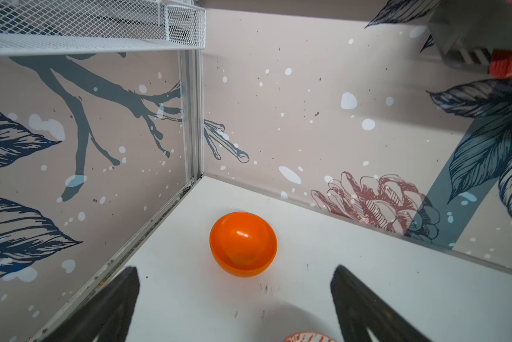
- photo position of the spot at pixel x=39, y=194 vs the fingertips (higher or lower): Higher
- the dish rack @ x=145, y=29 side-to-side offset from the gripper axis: 12.9 centimeters left
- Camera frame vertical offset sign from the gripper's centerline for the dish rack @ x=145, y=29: Up
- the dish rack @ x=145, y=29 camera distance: 30.0 centimeters
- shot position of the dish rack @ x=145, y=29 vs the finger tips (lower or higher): Higher
